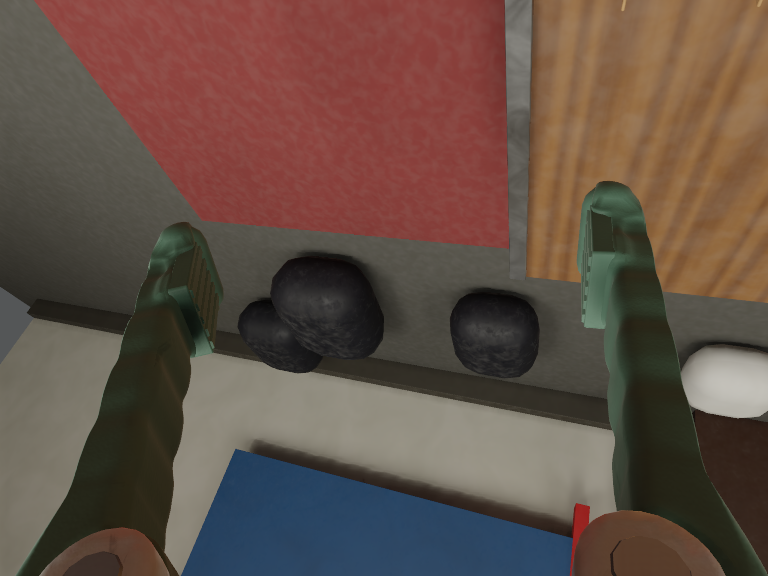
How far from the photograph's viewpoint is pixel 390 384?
3928mm

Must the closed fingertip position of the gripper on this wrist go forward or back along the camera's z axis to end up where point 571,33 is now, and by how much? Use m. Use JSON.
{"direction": "forward", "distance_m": 0.474}

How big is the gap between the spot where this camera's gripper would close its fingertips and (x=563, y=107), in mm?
672

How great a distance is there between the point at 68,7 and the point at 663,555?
2.494 m

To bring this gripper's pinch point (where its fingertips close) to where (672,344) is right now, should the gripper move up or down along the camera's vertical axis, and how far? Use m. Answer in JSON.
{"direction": "down", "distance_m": 0.027}

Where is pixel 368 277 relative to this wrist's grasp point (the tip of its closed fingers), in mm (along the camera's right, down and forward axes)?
(-95, -47, 2833)

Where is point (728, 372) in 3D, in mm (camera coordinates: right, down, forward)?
(1640, 402, 2400)

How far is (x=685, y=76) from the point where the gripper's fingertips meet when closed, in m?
0.670

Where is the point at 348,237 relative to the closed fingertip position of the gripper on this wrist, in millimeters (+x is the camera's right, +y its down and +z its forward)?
(-194, -256, 2538)

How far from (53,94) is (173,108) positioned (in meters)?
0.676

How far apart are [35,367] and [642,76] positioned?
18.799 ft

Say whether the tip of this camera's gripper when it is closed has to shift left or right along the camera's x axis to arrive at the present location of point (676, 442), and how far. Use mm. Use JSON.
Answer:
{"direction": "right", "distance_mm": 45}

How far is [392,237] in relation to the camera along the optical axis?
258.4 cm

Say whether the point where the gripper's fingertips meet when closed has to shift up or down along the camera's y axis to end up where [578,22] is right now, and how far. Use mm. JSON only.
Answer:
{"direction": "up", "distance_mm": 320}

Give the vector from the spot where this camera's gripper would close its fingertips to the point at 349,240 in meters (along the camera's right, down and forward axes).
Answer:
(-0.190, -0.242, 2.560)

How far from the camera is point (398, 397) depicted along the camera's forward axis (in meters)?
3.921

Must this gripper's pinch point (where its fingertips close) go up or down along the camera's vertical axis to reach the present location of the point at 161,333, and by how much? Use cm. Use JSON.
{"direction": "down", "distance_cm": 2.7}

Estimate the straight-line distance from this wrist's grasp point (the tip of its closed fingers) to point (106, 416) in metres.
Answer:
0.102

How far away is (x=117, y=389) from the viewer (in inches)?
4.35

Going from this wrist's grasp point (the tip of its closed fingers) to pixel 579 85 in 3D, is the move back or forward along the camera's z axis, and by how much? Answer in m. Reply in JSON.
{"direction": "forward", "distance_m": 0.531}
